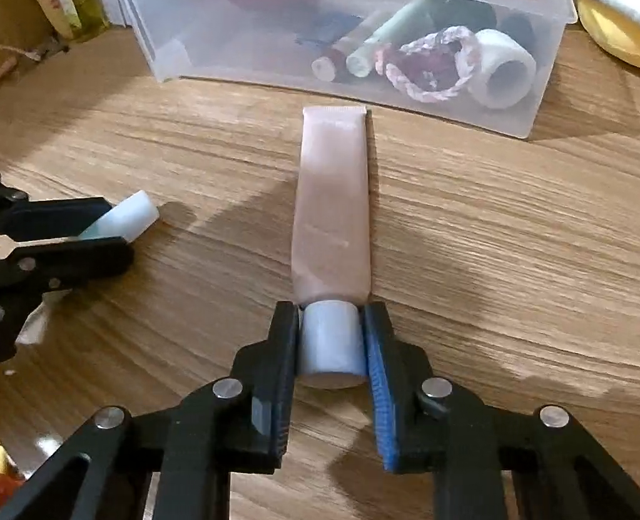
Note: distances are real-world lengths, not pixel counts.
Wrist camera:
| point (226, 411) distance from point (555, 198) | 0.157 m |
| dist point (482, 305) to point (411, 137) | 0.092 m |
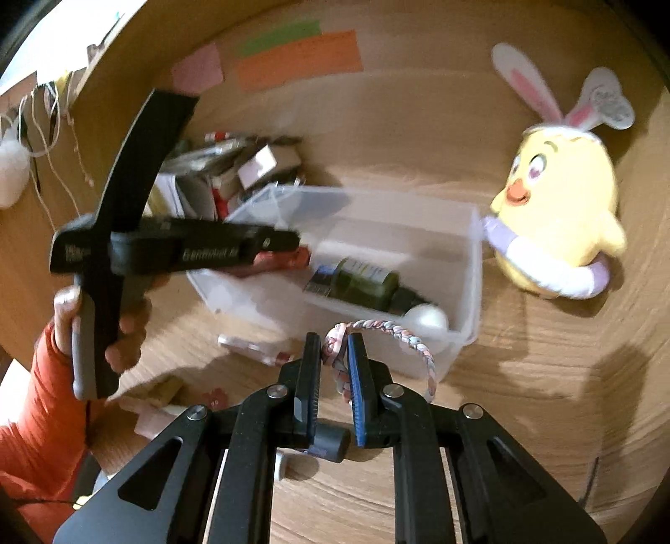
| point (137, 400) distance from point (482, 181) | 0.474 m |
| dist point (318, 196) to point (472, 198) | 0.214 m |
